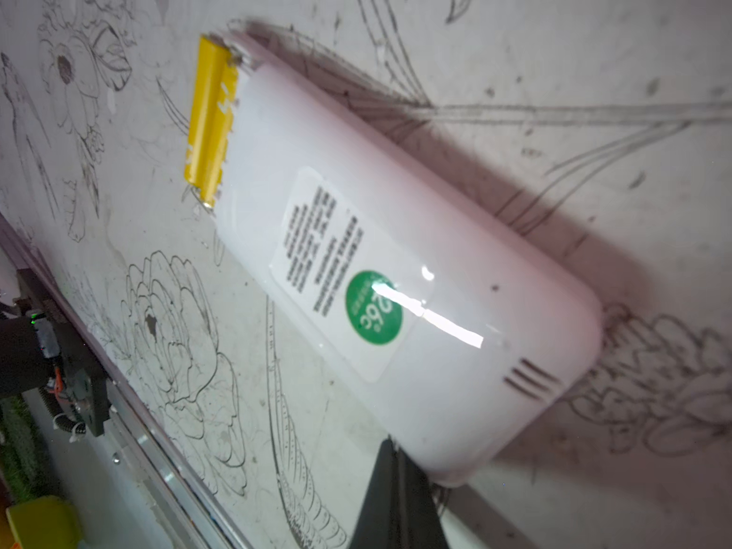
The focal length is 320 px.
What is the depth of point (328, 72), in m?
0.088
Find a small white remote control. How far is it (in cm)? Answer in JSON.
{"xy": [441, 393], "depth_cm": 6.5}
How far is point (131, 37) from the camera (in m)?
0.142
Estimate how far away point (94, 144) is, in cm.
18.7
